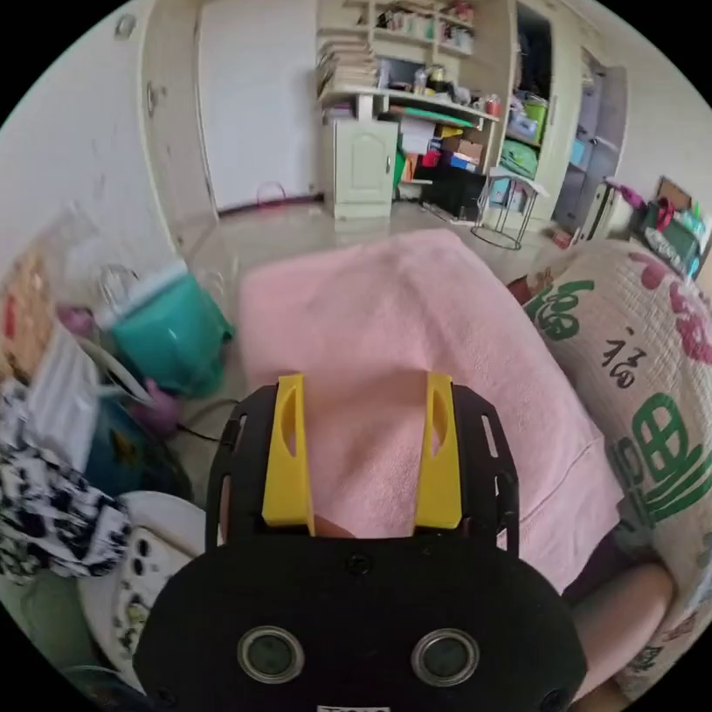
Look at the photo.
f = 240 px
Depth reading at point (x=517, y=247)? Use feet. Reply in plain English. In camera coordinates, point (x=517, y=247) has a depth of 5.0 ft.
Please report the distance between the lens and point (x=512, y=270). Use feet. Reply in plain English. The distance from the camera to point (x=512, y=270) is 4.1 ft.
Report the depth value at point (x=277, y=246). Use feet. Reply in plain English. The camera's distance to point (x=277, y=246) comes out to 4.3 ft.
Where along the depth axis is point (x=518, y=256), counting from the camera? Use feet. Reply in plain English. The distance from the camera to point (x=518, y=256) is 4.6 ft.
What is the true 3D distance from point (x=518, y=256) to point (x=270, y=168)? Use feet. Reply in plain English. As the crow flies, point (x=518, y=256) to point (x=270, y=168) is 6.5 ft.
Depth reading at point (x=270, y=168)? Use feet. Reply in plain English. Measured from the camera, point (x=270, y=168) is 5.1 ft away.
